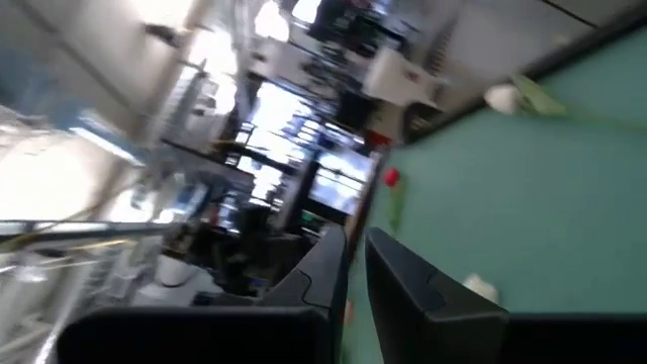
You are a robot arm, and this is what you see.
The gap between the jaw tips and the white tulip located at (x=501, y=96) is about 38.6 cm.
